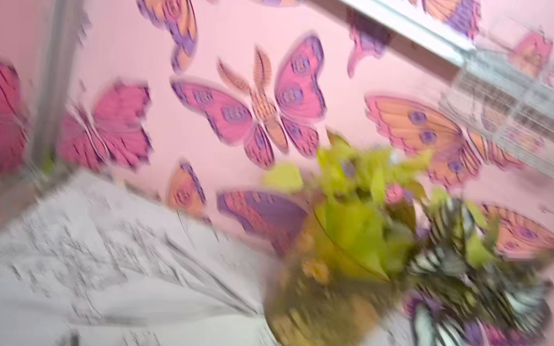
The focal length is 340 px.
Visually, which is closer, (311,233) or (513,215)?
(311,233)

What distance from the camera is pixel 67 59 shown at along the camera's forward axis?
500 millimetres

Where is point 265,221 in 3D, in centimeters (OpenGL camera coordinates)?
(-2.3, -8.1, -60.0)

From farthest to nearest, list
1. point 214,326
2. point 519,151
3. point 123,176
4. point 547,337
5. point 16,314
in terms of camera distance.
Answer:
point 547,337 > point 123,176 > point 519,151 > point 214,326 > point 16,314

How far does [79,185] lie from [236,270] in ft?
0.904

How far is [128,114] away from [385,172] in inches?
15.90

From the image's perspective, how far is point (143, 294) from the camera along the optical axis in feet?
1.332

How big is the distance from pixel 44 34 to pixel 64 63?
5.6cm

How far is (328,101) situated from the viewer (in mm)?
530

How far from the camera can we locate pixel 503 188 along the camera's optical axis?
0.573 meters

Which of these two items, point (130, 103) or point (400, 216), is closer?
point (400, 216)

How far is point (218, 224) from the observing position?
598mm

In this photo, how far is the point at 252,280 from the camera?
515 mm

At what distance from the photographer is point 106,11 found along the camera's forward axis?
1.626ft

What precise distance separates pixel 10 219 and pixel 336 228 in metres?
0.410

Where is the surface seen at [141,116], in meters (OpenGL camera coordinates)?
(-0.220, 0.085, -0.546)

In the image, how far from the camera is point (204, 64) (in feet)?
1.697

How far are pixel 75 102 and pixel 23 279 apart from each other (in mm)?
290

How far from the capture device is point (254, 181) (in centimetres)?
57.7

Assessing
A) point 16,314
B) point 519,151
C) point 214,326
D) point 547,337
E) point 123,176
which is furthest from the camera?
point 547,337

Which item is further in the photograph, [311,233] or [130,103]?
[130,103]

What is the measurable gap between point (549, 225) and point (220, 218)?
21.94 inches

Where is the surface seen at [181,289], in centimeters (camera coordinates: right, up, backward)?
(-12.7, -14.5, -43.9)
